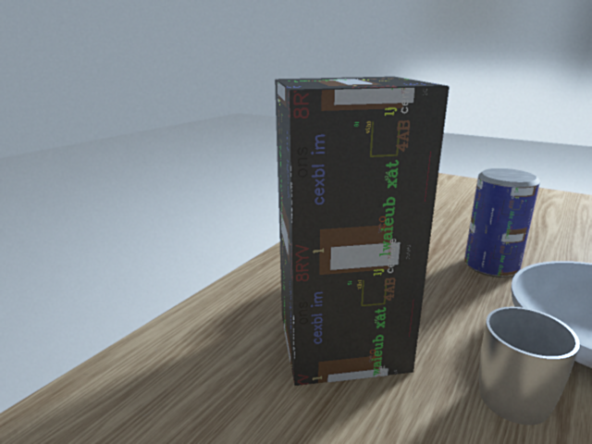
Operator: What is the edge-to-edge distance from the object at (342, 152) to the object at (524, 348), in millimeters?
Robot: roughly 48 mm
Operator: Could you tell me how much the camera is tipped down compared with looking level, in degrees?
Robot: roughly 23°
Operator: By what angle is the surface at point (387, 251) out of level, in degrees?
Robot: roughly 90°
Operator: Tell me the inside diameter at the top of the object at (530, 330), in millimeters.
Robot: roughly 57 mm
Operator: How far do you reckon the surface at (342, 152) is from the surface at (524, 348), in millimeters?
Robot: roughly 229 mm
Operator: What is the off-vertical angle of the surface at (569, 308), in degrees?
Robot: roughly 68°
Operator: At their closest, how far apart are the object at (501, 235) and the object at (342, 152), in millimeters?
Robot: roughly 153 mm
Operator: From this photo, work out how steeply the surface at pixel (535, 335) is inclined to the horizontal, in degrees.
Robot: roughly 88°
